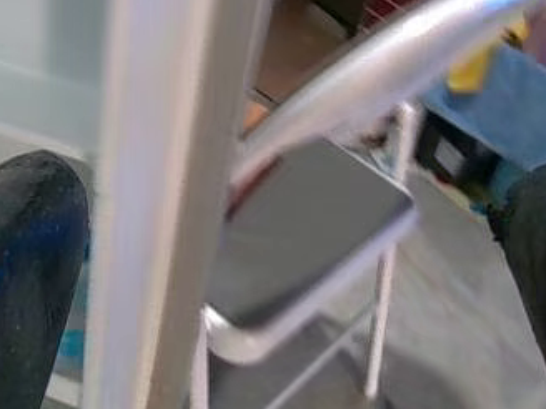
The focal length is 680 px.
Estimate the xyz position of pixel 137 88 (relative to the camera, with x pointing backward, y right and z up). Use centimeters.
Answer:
(-33.8, -6.9, 5.9)

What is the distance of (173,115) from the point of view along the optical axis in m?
0.365

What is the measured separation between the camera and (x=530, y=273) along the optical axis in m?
0.096

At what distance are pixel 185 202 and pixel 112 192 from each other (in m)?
0.051

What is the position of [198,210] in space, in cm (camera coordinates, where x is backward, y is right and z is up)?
(-40.6, -4.5, -0.3)

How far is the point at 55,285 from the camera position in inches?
3.37

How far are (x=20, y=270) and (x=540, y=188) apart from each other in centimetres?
7.0

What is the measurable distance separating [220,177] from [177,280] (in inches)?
3.55

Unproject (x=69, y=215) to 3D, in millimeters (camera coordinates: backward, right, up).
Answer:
(-89, -27, -1)

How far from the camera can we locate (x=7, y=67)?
0.431m

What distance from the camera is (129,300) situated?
434 mm

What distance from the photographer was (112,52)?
321 millimetres

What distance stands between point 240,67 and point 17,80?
169 millimetres

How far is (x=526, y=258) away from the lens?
0.317ft

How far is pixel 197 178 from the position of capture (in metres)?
0.394

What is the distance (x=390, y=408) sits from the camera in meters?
1.084
